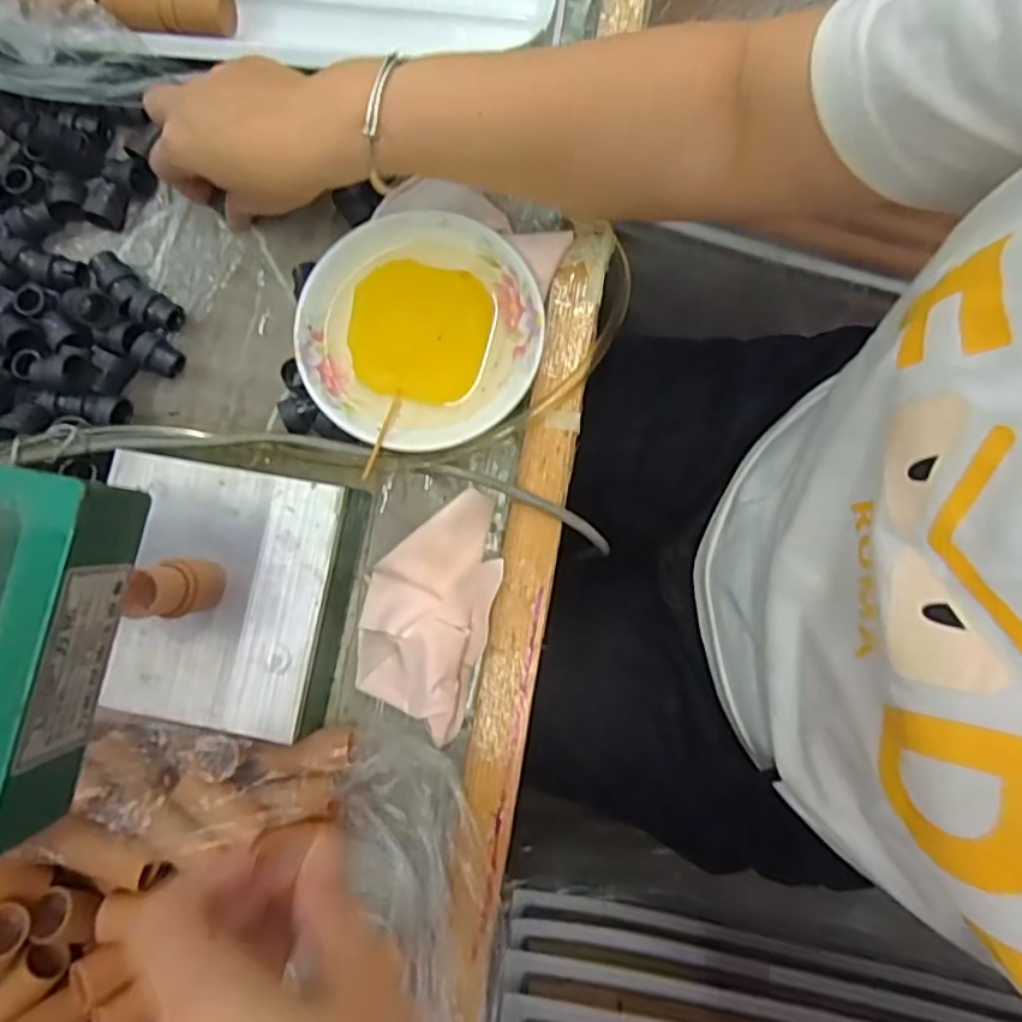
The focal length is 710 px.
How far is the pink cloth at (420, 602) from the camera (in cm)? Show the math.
Edges: (472, 487), (415, 721)
Actual size ≈ 12.7 cm
Size in the image = √((472 - 415)² + (721 - 487)²) = 241 px
Depth = focal length · actual size / size in the image = 710 · 12.7 / 241 = 37.4 cm
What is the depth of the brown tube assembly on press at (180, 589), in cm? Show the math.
Edges: (126, 589), (225, 589)
Actual size ≈ 4.5 cm
Size in the image = 225 - 126 = 99 px
Depth = focal length · actual size / size in the image = 710 · 4.5 / 99 = 32.3 cm
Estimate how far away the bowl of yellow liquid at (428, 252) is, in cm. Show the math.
Edges: (293, 331), (544, 331)
Actual size ≈ 14.1 cm
Size in the image = 544 - 293 = 251 px
Depth = focal length · actual size / size in the image = 710 · 14.1 / 251 = 39.9 cm
